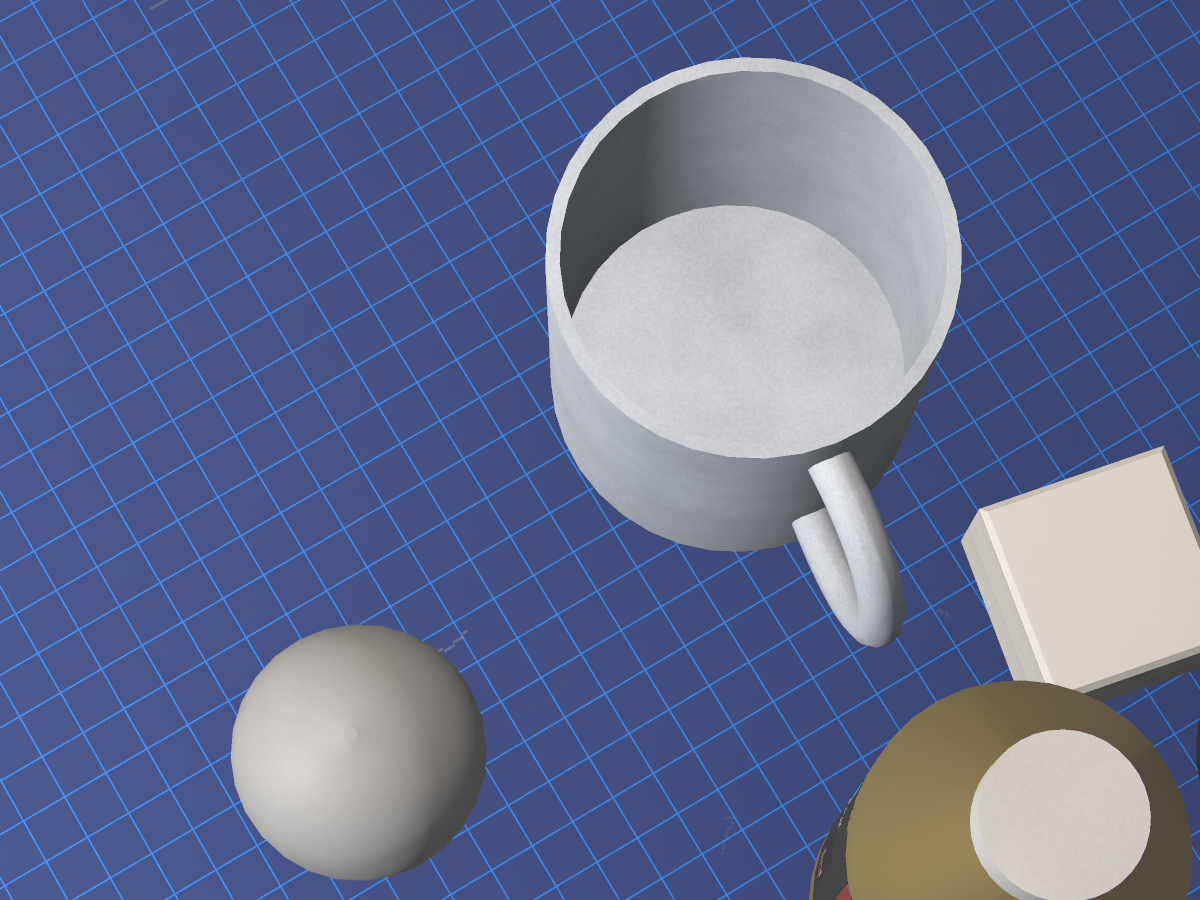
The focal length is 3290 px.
Question: Distance of the bottle at pixel <1011, 807> from the lens? (Unit: m)
Answer: 0.573 m

Question: Report the depth value at the mug at pixel <752, 315>. (Unit: m)
Answer: 0.781 m

Question: dist the bottle at pixel <1011, 807> to the mug at pixel <752, 315>? (Unit: m)
Answer: 0.231 m

Question: Can you tell how far the ball at pixel <359, 752> is from the camera? (Unit: m)
Answer: 0.705 m

